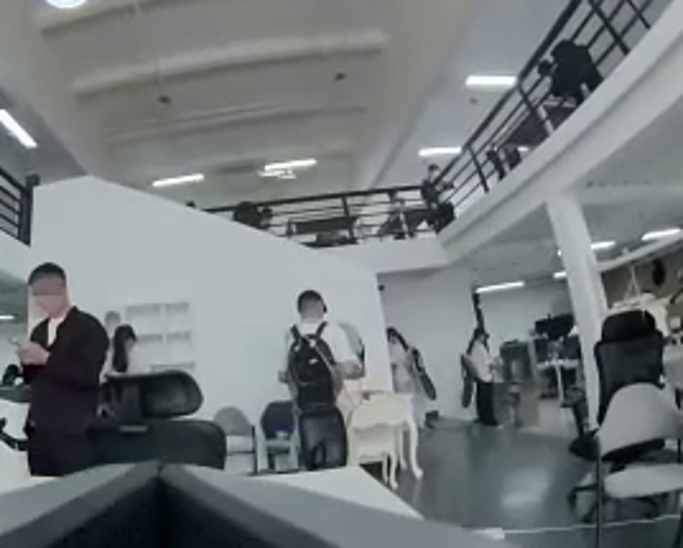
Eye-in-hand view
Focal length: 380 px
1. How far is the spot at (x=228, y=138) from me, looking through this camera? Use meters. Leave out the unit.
7.84
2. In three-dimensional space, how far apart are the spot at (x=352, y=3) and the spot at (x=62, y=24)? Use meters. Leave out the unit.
4.66
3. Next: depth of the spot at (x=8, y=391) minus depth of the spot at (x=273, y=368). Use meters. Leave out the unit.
-1.83
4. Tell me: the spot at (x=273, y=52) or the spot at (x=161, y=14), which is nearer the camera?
spot at (x=161, y=14)
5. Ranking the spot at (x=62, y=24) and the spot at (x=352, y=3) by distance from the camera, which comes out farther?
spot at (x=352, y=3)
